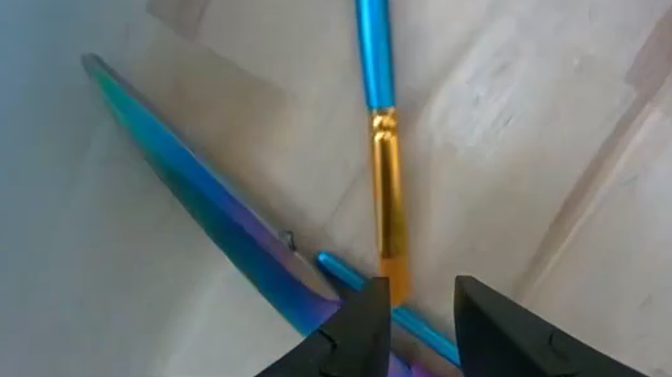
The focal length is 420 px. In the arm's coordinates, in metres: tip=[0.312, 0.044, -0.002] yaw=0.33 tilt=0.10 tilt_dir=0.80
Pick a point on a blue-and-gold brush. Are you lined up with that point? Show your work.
Blue-and-gold brush: at (381, 124)
Going straight down, the gripper lands at: (417, 273)
Error right in the picture ≈ -0.011 m
Error up in the picture ≈ 0.042 m
Picture right, in the arm's axes = (cos(yaw), sin(yaw)) = (cos(0.33), sin(0.33)) = (0.946, 0.324)
Picture up, in the arm's axes = (-sin(yaw), cos(yaw)) = (-0.324, 0.946)
Move = error right · picture right + error up · picture up = -0.011 · (0.946, 0.324) + 0.042 · (-0.324, 0.946) = (-0.024, 0.036) m
New position = tip + move = (0.312, 0.044) + (-0.024, 0.036) = (0.288, 0.080) m
Distance to move = √((-0.024)² + 0.036²) = 0.043 m
Lined up (within 0.02 m)? 0.043 ≥ 0.02, so no
